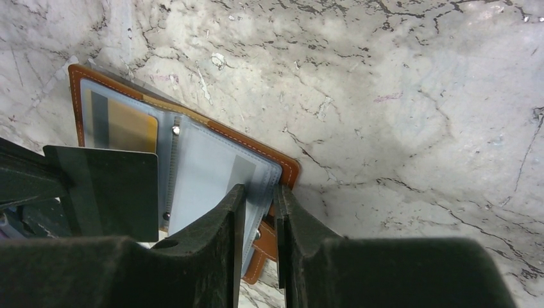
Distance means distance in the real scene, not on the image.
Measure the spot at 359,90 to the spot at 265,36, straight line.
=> 4.8 cm
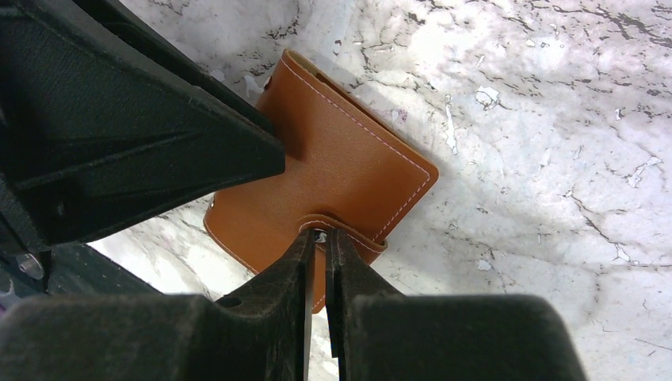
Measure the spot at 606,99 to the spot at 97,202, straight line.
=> 17.1 cm
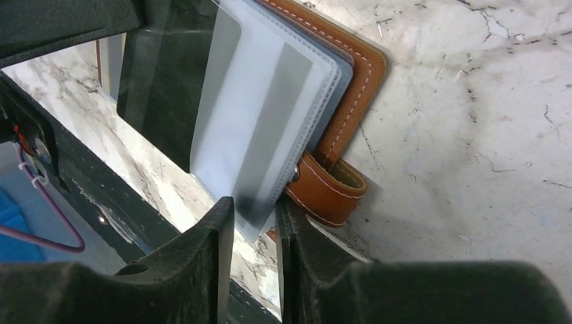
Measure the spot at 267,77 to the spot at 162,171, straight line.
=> 13.1 cm
